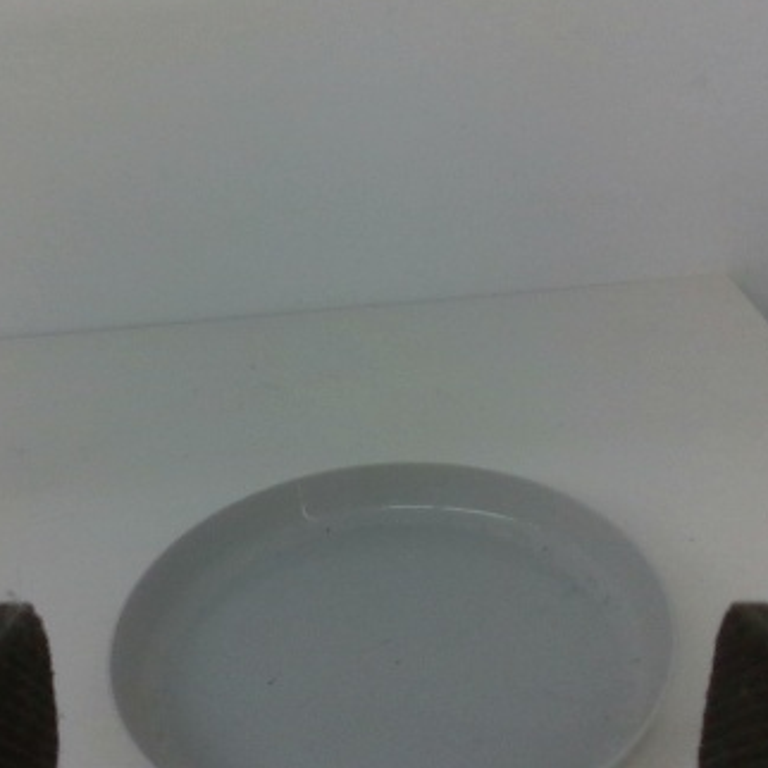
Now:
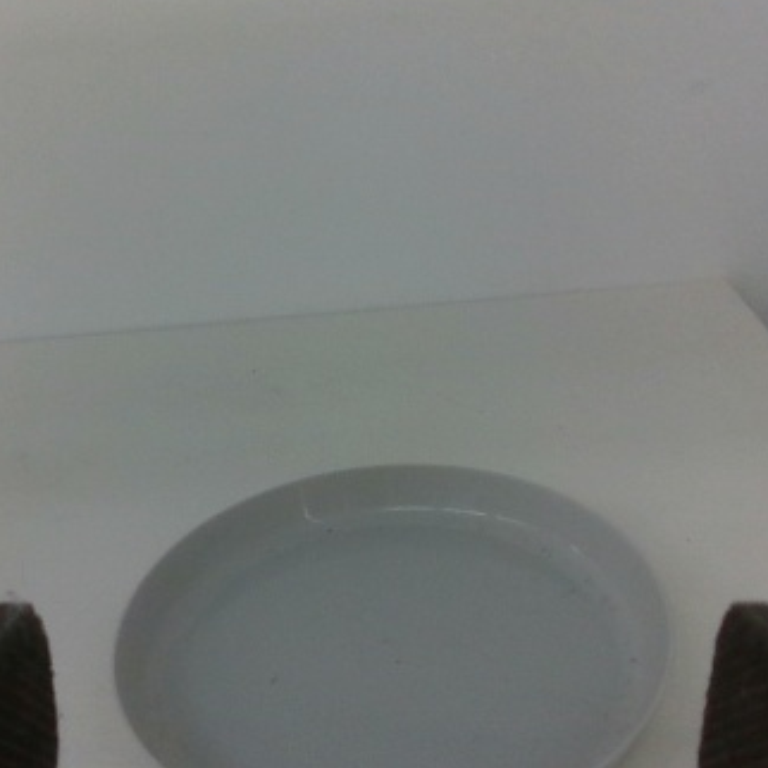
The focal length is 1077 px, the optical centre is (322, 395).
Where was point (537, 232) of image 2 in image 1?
[537, 229]
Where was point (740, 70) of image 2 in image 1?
[741, 64]
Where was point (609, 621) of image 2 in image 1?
[610, 620]
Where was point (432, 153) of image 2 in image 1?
[431, 150]
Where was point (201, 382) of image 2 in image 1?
[199, 382]
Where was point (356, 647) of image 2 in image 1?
[355, 648]
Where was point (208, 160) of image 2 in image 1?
[206, 159]
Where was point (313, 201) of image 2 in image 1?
[311, 199]
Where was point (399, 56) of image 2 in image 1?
[397, 52]
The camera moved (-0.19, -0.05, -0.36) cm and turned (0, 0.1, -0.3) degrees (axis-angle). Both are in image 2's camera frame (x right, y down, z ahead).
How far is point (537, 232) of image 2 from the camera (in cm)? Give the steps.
In image 1: (537, 229)
Lens distortion: small
With the camera's turn undone = (537, 229) rotated by (0, -0.1, 0.3) degrees = (536, 230)
Shift in y = 230 - 232 = -2 px, too small to triangulate
Estimated depth ~ 62.5 cm
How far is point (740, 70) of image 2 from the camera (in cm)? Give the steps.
In image 1: (741, 64)
Lens distortion: small
With the camera's turn undone = (741, 64) rotated by (0, -0.1, 0.3) degrees = (741, 66)
Shift in y = 66 - 70 = -4 px, too small to triangulate
Estimated depth ~ 58.1 cm
